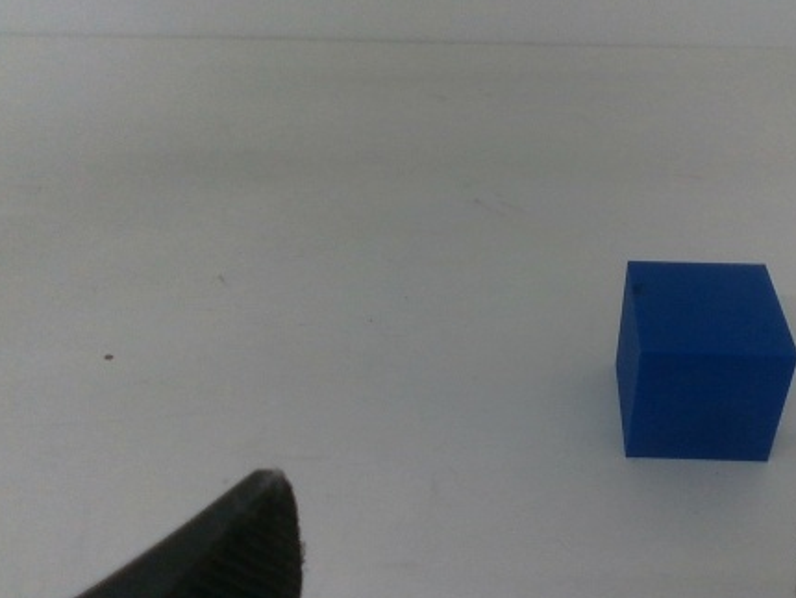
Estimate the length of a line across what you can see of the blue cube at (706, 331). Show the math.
Actual span ≈ 7.0 cm
Edges: (705, 458), (708, 263)
Span in pixels = √((708 − 705)² + (458 − 263)²) = 195 px
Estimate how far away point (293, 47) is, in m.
0.591
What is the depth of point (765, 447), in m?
0.301
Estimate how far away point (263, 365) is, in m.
0.339
